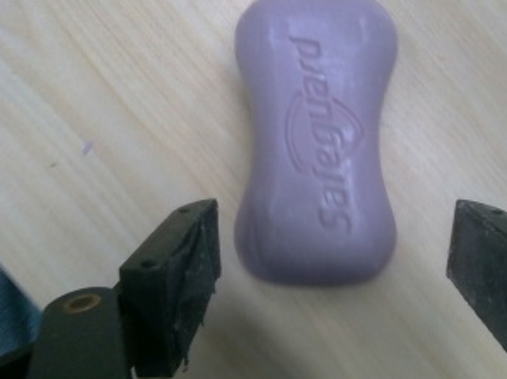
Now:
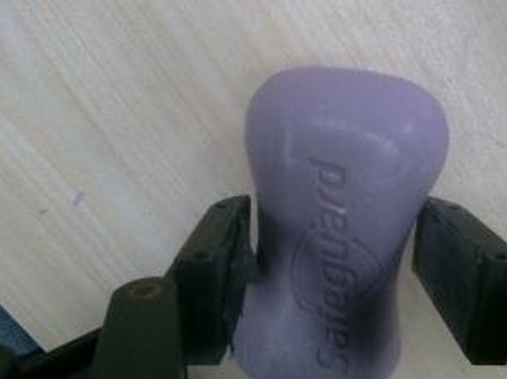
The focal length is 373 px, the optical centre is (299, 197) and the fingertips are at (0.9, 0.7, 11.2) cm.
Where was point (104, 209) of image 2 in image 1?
[112, 155]
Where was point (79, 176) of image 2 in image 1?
[89, 128]
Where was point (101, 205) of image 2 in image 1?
[108, 152]
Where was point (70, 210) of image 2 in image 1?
[79, 160]
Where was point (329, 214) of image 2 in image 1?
[311, 81]
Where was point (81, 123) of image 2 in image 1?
[92, 80]
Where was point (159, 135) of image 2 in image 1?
[161, 82]
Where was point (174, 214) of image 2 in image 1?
[176, 150]
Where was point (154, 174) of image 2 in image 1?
[157, 117]
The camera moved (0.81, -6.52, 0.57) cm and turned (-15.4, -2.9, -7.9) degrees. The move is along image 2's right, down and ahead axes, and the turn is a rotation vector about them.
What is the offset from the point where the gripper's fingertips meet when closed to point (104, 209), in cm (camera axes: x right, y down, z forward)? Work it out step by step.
Same point in image 1: (112, 155)
Lens distortion: small
With the camera's turn undone = (112, 155) rotated by (15.4, 2.9, 7.9) degrees = (136, 24)
Parallax in y = 24 − 209 = -185 px
Pixels from centre = 24 − 197 = -173 px
Depth = (focal length × move down − pixels from centre × move ahead) ÷ parallax = (373 × (-6.52) − (-173) × 0.57) ÷ (-185) = (-2431.96 − (-98.61)) ÷ (-185) = -2333.35 ÷ (-185) = 12.6 cm
Right of the camera = (x − centre x) × depth ÷ focal length = (104 − 299) × 12.6 ÷ 373 = -6.6 cm
Down from the camera = (y − centre y) × depth ÷ focal length = (209 − 197) × 12.6 ÷ 373 = 0.4 cm
Offset = (right, down, depth) − fingertips = (-6.6, 0.4, 12.6) − (0.9, 0.7, 11.2) = (-7.5, -0.3, 1.4) cm
Between the fingers? no
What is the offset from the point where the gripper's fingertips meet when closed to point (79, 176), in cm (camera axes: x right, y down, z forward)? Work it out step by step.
Same point in image 1: (89, 128)
Lens distortion: small
With the camera's turn undone = (89, 128) rotated by (15.4, 2.9, 7.9) degrees = (113, -11)
Parallax in y = -11 − 176 = -187 px
Pixels from centre = -11 − 197 = -208 px
Depth = (focal length × move down − pixels from centre × move ahead) ÷ parallax = (373 × (-6.52) − (-208) × 0.57) ÷ (-187) = (-2431.96 − (-118.56)) ÷ (-187) = -2313.4 ÷ (-187) = 12.4 cm
Right of the camera = (x − centre x) × depth ÷ focal length = (79 − 299) × 12.4 ÷ 373 = -7.3 cm
Down from the camera = (y − centre y) × depth ÷ focal length = (176 − 197) × 12.4 ÷ 373 = -0.7 cm
Offset = (right, down, depth) − fingertips = (-7.3, -0.7, 12.4) − (0.9, 0.7, 11.2) = (-8.2, -1.4, 1.2) cm
Between the fingers? no
